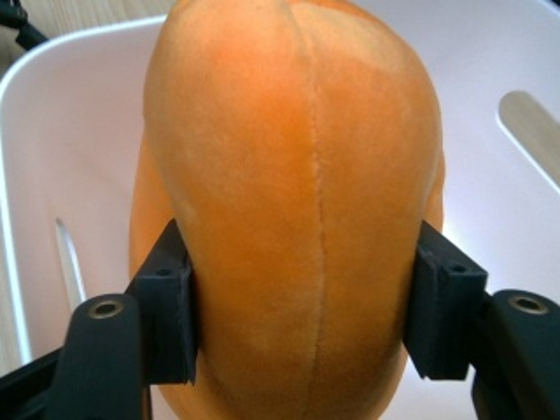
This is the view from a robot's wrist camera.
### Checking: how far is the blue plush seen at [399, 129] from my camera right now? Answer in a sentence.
I can't spot any blue plush.

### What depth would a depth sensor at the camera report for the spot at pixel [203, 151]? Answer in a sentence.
Relative to the camera, the spot at pixel [203, 151] sits at a depth of 0.067m.

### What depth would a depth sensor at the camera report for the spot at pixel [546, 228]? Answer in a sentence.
The spot at pixel [546, 228] appears at a camera distance of 0.230m.

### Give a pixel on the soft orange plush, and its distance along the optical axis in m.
[294, 175], 0.065m

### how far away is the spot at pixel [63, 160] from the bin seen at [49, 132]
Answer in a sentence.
The vector from the bin seen at [49, 132] to the spot at pixel [63, 160] has a length of 0.016m.

